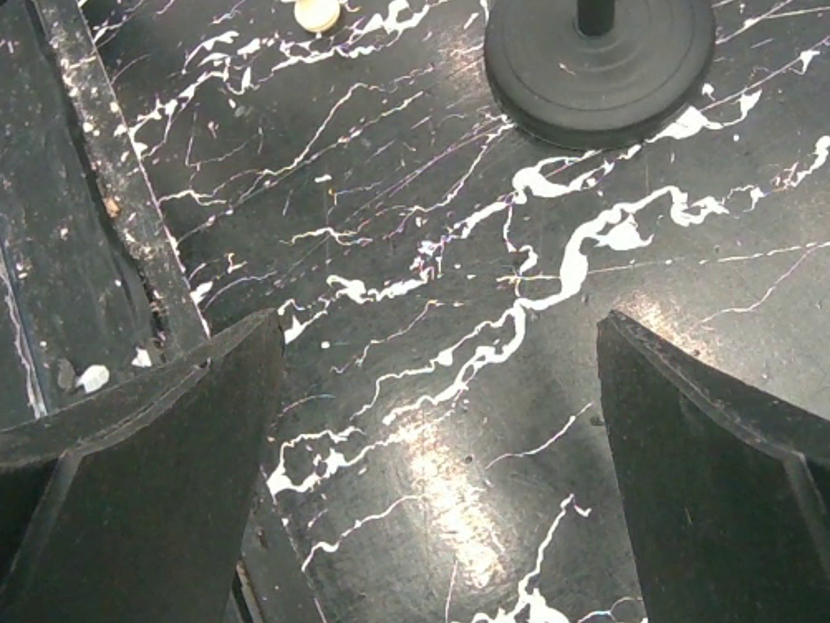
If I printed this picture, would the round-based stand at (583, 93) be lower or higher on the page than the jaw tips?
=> higher
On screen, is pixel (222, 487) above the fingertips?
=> no
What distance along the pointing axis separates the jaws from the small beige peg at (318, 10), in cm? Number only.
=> 24.6
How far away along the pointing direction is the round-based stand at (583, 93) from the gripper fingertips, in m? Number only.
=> 0.166
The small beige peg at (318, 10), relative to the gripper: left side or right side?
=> left
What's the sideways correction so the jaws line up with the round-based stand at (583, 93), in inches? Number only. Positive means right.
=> 2.6
